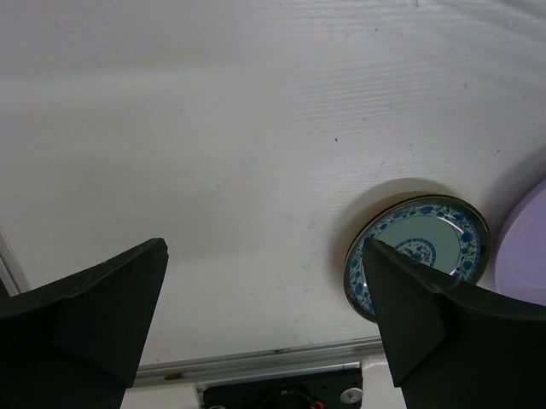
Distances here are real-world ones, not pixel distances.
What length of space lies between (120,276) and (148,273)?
0.02 metres

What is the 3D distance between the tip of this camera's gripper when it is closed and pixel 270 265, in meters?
0.19

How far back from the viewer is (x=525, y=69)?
27.6cm

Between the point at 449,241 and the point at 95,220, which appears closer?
the point at 95,220

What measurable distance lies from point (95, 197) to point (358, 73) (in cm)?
24.7

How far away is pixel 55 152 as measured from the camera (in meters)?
0.27

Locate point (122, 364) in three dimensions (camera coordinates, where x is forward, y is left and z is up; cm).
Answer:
(11.0, 5.1, -5.2)

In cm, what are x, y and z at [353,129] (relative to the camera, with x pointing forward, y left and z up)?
(28.5, -6.7, 6.9)

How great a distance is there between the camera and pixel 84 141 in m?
0.27

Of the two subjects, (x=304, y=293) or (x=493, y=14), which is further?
(x=304, y=293)

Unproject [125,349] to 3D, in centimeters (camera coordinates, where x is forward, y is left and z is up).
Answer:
(11.3, 5.1, -4.8)

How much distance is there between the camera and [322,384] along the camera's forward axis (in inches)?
16.57

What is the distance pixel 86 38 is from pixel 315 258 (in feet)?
0.88

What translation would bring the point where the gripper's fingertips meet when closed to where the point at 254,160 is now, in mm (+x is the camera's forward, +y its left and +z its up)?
(140, 12, 58)

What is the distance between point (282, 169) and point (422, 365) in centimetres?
22.2

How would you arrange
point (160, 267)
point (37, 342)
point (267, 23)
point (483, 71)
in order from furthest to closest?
1. point (483, 71)
2. point (267, 23)
3. point (160, 267)
4. point (37, 342)

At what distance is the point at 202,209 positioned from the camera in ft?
1.00

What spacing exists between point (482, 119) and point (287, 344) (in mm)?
305

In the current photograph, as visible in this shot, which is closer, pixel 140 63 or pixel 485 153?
pixel 140 63

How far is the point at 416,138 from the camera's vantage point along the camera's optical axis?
29.4cm

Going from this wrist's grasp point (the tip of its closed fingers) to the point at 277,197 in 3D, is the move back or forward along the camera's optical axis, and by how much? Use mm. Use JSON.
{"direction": "forward", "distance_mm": 157}

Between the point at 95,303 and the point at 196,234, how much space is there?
22.2 cm

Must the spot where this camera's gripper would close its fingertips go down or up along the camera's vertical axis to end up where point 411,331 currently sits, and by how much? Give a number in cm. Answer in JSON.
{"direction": "down", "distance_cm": 1.9}

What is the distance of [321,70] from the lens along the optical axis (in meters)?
0.26

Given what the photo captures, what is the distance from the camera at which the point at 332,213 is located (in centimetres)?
31.9

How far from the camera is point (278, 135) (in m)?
0.28

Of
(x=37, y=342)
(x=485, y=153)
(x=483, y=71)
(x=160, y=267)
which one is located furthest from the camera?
(x=485, y=153)
